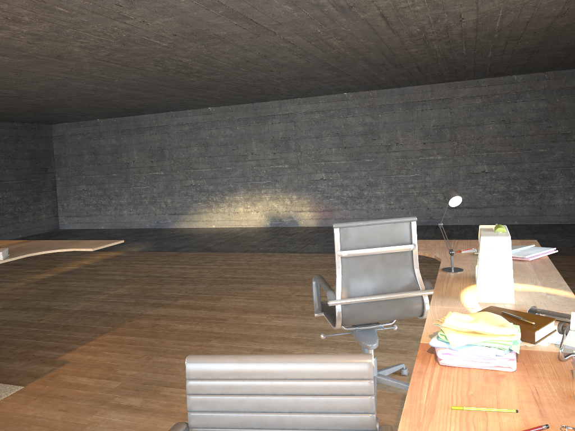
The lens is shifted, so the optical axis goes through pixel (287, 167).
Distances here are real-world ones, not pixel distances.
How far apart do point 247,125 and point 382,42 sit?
545 cm

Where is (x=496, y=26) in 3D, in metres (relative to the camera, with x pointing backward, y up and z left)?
(-4.91, 1.39, -2.07)

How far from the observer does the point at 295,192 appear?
10.1 m

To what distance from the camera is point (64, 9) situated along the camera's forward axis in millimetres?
3556

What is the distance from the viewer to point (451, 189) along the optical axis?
29.6ft

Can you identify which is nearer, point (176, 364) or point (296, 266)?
point (176, 364)

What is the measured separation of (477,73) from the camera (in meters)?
8.10

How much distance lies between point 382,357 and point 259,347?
2.90ft

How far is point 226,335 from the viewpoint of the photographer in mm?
3865

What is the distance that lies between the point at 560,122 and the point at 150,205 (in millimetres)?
8433

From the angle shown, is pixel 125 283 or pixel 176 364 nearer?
pixel 176 364

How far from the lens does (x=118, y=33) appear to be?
4.27 m

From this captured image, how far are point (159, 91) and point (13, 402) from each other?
5.50 meters

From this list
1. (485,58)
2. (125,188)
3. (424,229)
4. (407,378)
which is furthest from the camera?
(125,188)

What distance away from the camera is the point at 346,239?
8.24 ft

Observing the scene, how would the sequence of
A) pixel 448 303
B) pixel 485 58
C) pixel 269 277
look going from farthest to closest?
1. pixel 485 58
2. pixel 269 277
3. pixel 448 303

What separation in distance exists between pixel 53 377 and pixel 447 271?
264 centimetres

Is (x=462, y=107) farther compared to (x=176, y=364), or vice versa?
(x=462, y=107)

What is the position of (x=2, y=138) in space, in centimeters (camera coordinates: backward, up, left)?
(-1092, 63, 628)

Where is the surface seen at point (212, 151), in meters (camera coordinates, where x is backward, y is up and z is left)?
(-10.71, 0.35, 1.62)

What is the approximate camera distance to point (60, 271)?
265 inches

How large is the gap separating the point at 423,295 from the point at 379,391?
0.71 metres

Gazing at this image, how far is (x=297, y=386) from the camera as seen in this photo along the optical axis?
1.24 metres
